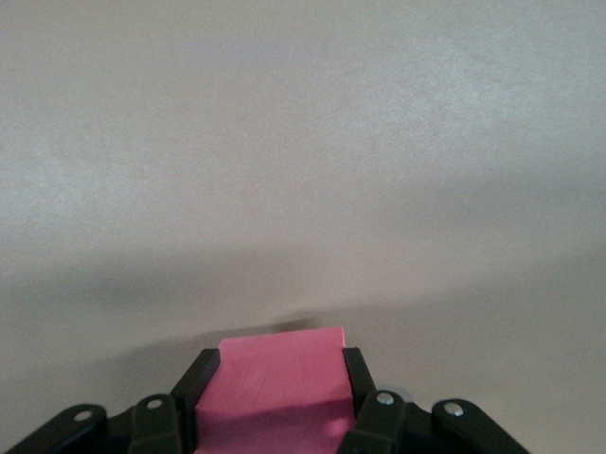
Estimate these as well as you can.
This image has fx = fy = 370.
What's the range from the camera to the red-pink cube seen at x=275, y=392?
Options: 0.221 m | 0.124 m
0.124 m
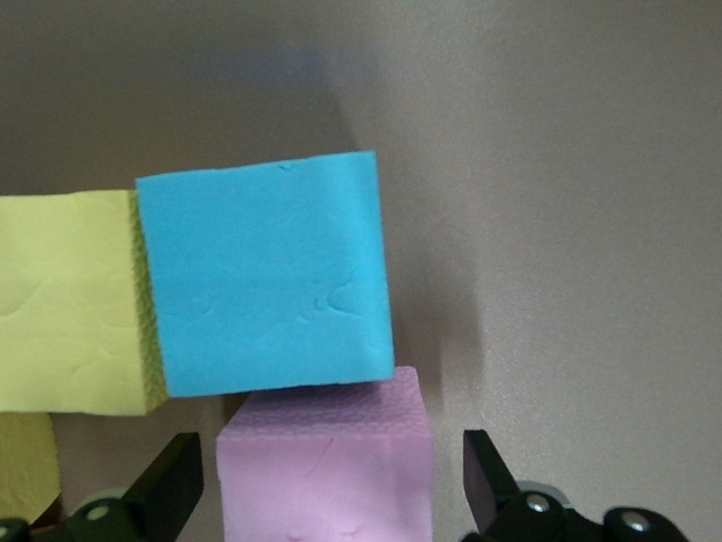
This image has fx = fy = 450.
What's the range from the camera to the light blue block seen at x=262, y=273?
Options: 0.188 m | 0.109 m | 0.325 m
0.109 m
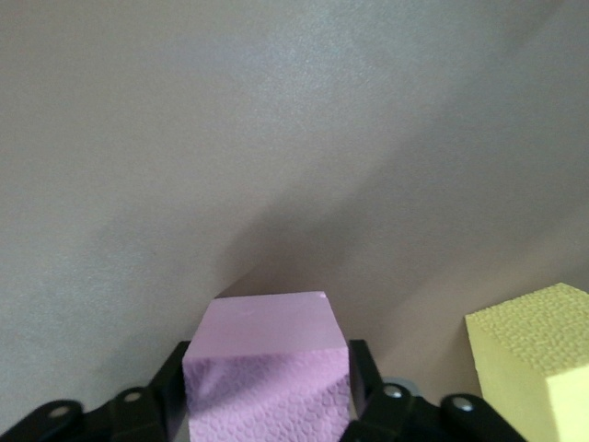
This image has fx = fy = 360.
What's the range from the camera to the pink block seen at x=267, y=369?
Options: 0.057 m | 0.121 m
0.121 m
